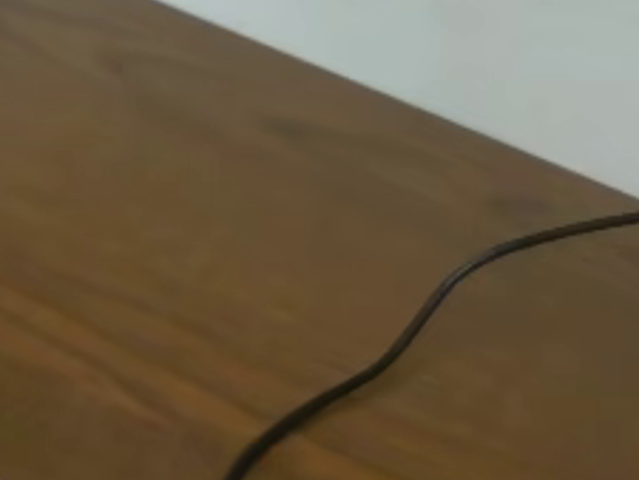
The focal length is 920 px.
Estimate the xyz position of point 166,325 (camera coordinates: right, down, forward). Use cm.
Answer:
(-5.8, 3.3, 37.0)

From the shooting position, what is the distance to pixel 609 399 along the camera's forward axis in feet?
1.32

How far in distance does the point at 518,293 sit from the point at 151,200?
18.2 centimetres

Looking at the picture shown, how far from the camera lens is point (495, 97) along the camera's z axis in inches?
23.35

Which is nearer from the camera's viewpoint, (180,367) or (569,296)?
(180,367)

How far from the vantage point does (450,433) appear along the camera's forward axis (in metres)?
0.36

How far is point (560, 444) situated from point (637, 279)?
0.16 meters

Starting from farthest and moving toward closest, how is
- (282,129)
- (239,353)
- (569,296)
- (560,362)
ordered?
1. (282,129)
2. (569,296)
3. (560,362)
4. (239,353)

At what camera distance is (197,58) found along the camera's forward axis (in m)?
0.57

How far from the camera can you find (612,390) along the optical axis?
1.339ft

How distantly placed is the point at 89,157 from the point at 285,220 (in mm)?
97

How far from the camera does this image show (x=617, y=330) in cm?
45.0

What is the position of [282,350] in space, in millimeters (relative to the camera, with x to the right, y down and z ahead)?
(-13, 44, 375)

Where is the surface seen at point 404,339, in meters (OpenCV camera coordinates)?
(0.038, 0.043, 0.397)

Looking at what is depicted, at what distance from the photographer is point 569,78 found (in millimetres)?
574

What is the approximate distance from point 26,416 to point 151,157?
0.596 ft

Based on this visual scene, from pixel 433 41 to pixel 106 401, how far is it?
348mm

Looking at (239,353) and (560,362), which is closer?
(239,353)

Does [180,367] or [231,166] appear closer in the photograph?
[180,367]

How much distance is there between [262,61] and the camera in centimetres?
59.6

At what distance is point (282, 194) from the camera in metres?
0.47

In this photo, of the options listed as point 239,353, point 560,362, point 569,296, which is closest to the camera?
point 239,353

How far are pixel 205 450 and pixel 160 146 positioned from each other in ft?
0.67
